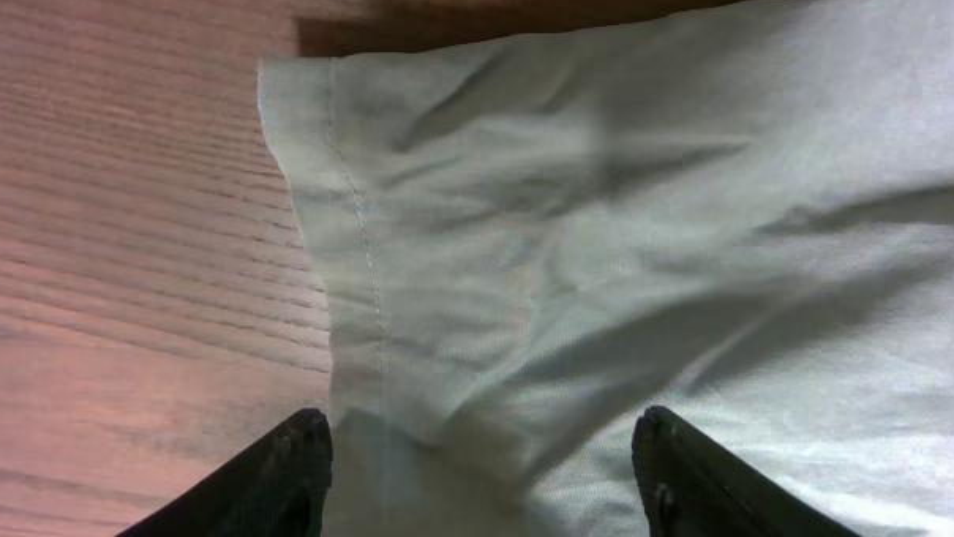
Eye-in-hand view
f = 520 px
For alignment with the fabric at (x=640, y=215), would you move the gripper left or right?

right

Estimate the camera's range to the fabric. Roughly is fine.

149mm

